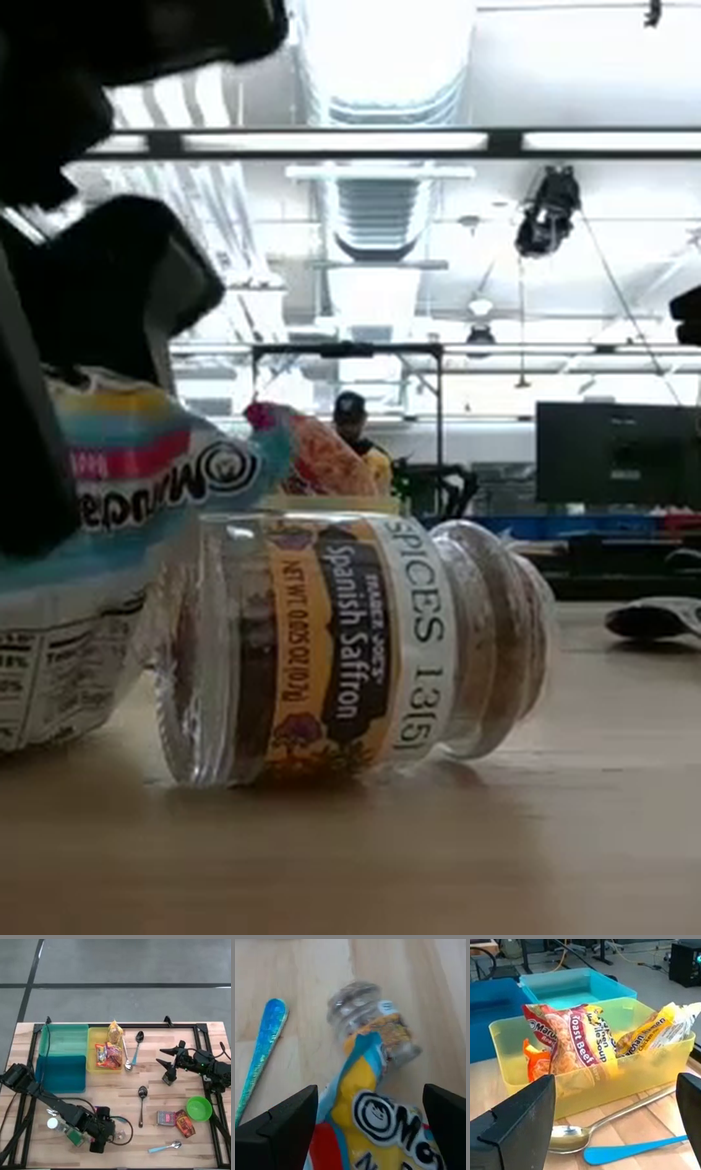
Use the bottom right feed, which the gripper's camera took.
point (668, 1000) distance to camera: 289.7 centimetres
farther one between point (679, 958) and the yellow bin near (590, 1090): Point (679, 958)
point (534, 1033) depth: 32.6 centimetres
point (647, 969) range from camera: 396.1 centimetres
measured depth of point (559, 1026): 30.5 centimetres
